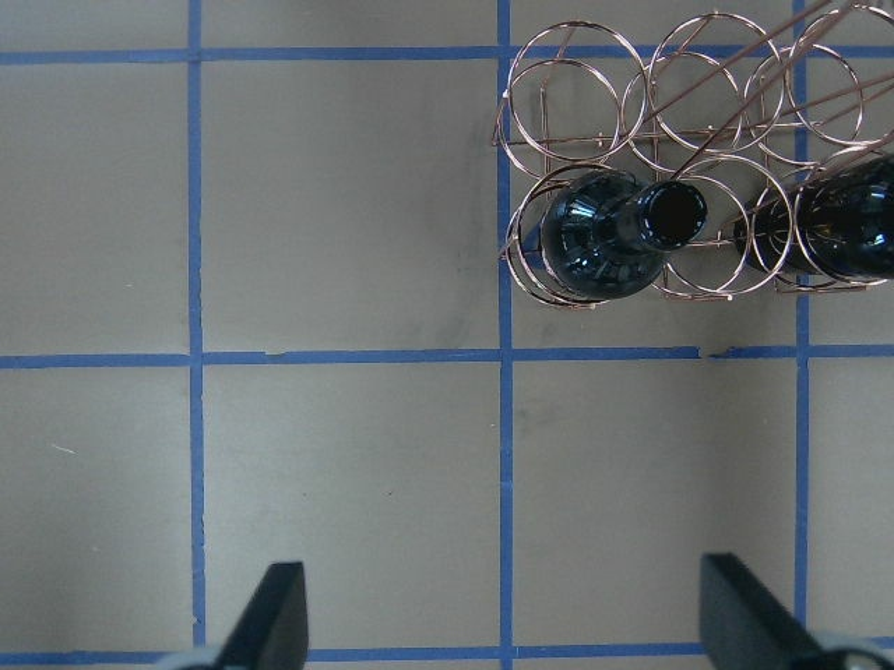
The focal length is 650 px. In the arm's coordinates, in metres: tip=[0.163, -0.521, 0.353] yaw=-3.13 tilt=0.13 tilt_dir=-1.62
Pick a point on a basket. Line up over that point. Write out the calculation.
Basket: at (572, 85)
Spot straight below the gripper: (464, 424)
Offset right in the image ≈ 0.090 m
Offset up in the image ≈ 0.267 m
Image right, in the arm's axes = (cos(yaw), sin(yaw)) = (cos(-3.13), sin(-3.13)) = (-1.000, -0.012)
Image up, in the arm's axes = (-sin(yaw), cos(yaw)) = (0.012, -1.000)
Move = offset right * image right + offset up * image up = 0.090 * (-1.000, -0.012) + 0.267 * (0.012, -1.000) = (-0.087, -0.268) m
Goal = tip + move = (0.163, -0.521) + (-0.087, -0.268) = (0.076, -0.789) m
Length of the move = sqrt((-0.087)^2 + (-0.268)^2) = 0.282 m
Lined up to begin with (within 0.02 m)? 0.282 >= 0.02, so no
